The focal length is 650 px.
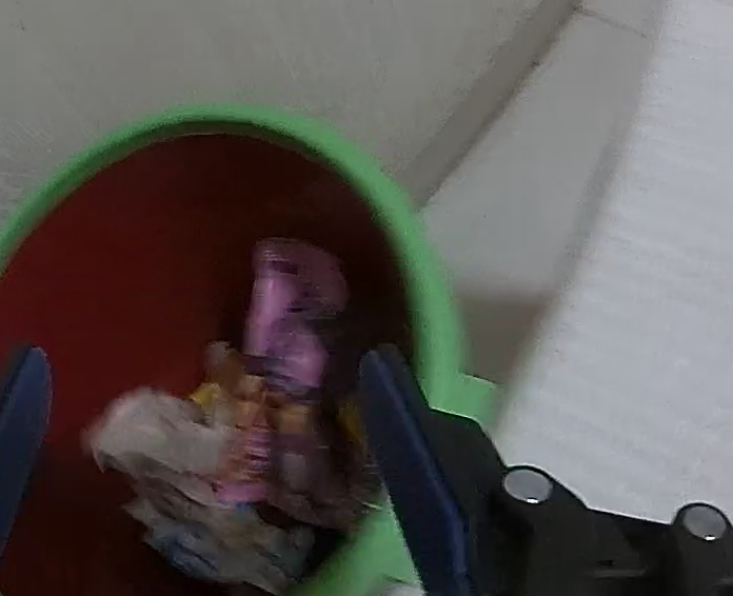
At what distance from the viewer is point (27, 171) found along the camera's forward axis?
37.5 cm

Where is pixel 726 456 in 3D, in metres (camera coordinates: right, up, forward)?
(0.136, -0.062, 0.209)

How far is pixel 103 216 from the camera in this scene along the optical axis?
325mm

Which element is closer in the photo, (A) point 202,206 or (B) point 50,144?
(A) point 202,206

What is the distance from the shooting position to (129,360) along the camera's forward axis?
0.401 meters

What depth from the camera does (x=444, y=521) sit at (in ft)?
0.294

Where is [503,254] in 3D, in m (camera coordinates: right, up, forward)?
(0.164, 0.047, 0.756)

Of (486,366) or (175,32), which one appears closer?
(175,32)

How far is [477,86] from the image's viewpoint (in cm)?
75.4

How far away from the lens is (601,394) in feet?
0.755

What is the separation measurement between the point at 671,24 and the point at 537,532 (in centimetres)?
28.4

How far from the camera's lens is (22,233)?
0.974 feet

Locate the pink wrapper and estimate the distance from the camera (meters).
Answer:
(292,311), 0.336 meters

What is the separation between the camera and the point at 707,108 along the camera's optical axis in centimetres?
25.8

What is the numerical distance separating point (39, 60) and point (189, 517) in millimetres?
294

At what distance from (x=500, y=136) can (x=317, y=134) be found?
1.978ft

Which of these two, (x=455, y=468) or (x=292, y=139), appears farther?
(x=292, y=139)

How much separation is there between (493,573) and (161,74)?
1.361ft
